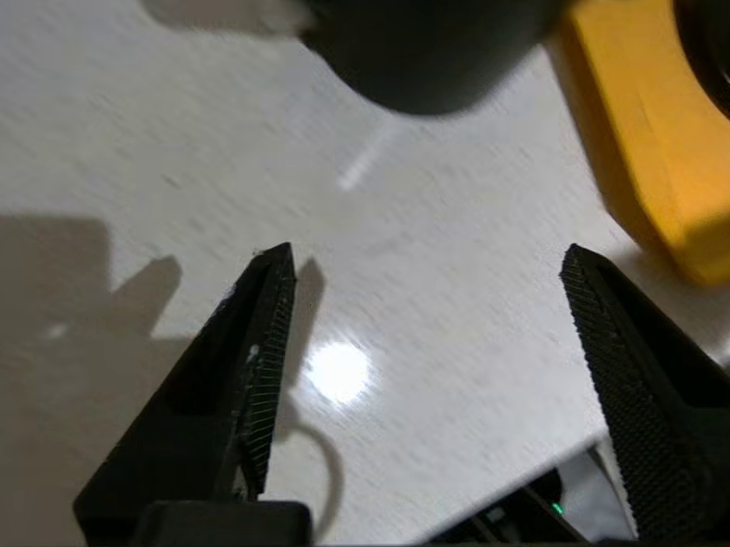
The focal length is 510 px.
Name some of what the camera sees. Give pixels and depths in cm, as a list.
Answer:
- kettle [431,48]: 22.7 cm

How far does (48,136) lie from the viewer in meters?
0.235

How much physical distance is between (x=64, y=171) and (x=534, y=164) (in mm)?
252

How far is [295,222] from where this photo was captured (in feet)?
0.852

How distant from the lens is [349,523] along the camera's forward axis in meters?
0.249

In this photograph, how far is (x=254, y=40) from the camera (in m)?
0.266

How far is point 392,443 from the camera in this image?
259mm

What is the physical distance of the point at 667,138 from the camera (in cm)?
33.2

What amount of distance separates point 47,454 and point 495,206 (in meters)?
0.255

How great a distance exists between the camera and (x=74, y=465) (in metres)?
0.223

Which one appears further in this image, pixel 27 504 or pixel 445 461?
pixel 445 461

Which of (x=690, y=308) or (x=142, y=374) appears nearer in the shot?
(x=142, y=374)

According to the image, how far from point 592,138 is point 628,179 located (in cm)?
3.6

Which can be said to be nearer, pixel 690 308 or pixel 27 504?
pixel 27 504

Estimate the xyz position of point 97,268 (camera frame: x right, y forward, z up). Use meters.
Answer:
(-0.122, 0.234, 0.002)

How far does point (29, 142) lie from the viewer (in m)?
0.233

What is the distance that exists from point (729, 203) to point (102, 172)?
0.398 metres

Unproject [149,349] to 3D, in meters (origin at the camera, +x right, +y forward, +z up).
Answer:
(-0.099, 0.235, -0.035)
